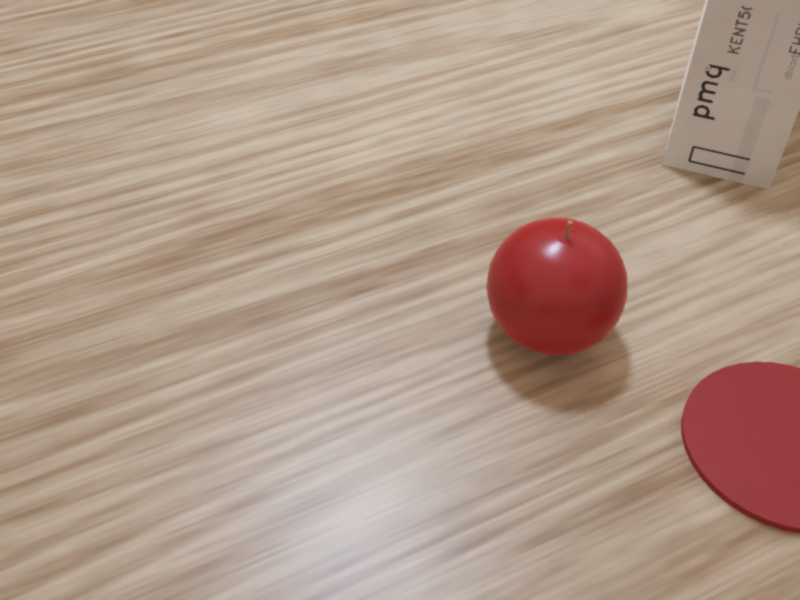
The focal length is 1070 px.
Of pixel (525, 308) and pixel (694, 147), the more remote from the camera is pixel (694, 147).
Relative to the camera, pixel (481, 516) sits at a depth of 0.486m.
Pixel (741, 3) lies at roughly 0.594m from the camera.
